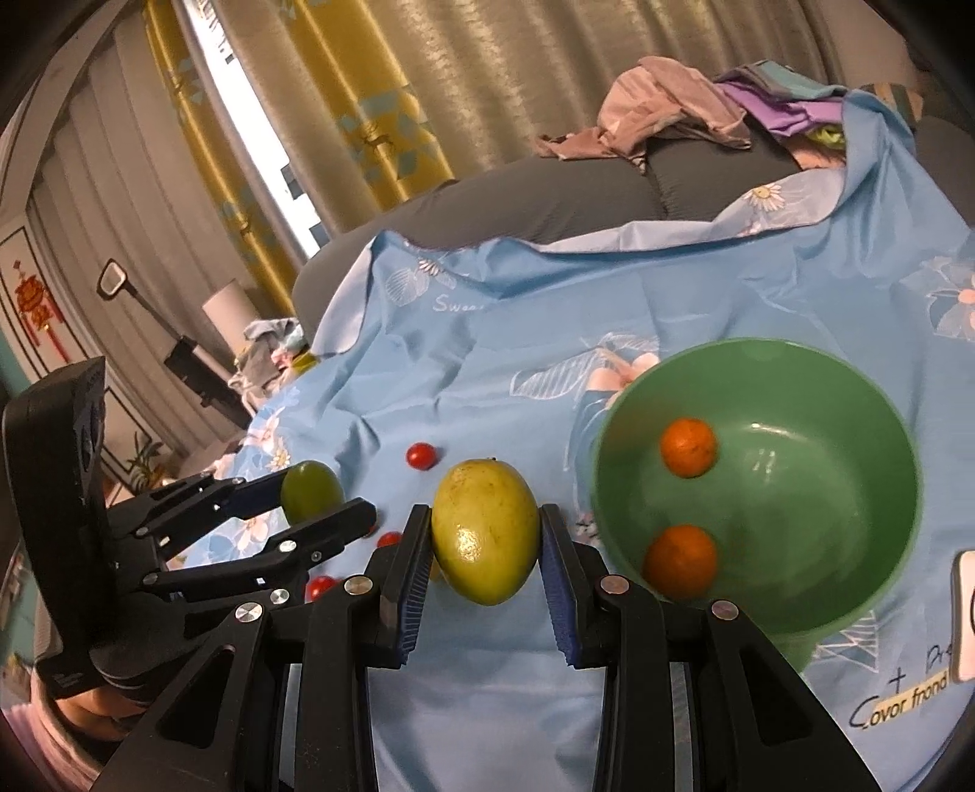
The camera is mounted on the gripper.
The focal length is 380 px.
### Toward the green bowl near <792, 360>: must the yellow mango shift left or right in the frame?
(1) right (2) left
1

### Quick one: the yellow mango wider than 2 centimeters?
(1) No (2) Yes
2

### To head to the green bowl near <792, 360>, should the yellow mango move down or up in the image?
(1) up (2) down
1

